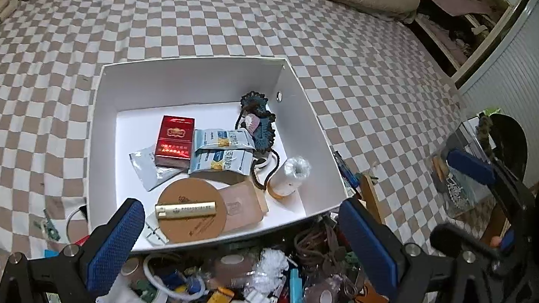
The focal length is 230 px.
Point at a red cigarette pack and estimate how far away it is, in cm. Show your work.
Location: (175, 139)
Edges: (157, 139), (192, 144)
Span in pixels = sqrt((192 - 157)^2 + (144 - 139)^2) = 35 px
Real span: about 5.5 cm
Depth = focal length * real span / span in pixels = 230 * 5.5 / 35 = 36.1 cm
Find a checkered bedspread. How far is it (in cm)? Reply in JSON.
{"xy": [48, 67], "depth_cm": 38.6}
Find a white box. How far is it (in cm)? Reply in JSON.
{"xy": [204, 90], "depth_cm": 41.0}
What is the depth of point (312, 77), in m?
0.56
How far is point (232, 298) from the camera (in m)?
0.23
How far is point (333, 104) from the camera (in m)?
0.53
